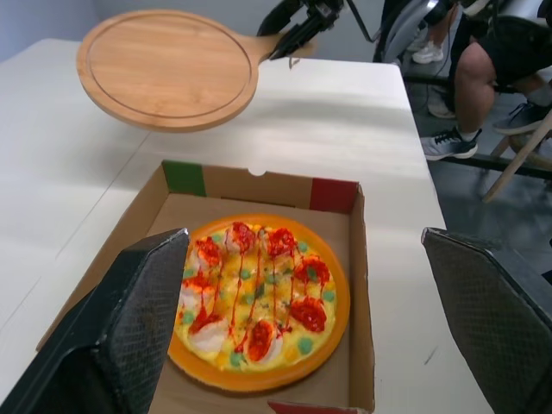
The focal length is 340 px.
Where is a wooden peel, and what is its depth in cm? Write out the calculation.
Pixel: (169, 71)
Opposite edges: (78, 50), (254, 90)
Size in pixels = sqrt((254 - 78)**2 + (90 - 50)**2) = 180 px
Real size ~ 19.5 cm
Distance = focal length * real size / size in pixels = 340 * 19.5 / 180 = 36.8 cm
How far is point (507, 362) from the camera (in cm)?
6.6
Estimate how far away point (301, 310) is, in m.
0.28
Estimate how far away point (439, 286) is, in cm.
9.4
